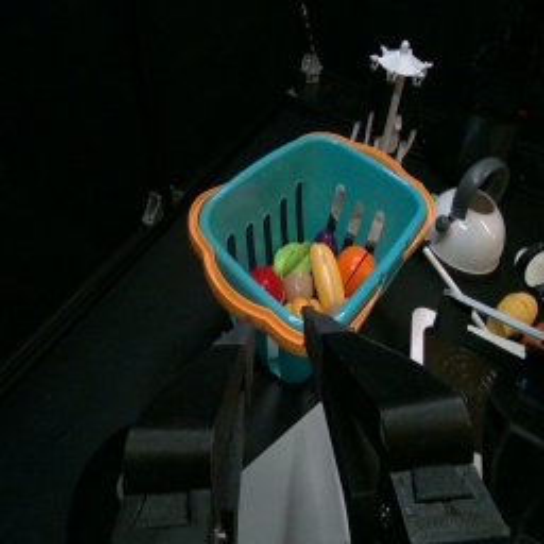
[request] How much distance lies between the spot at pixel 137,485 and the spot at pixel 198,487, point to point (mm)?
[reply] 13
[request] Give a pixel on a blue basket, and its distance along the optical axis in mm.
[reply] 309,224, 499 mm
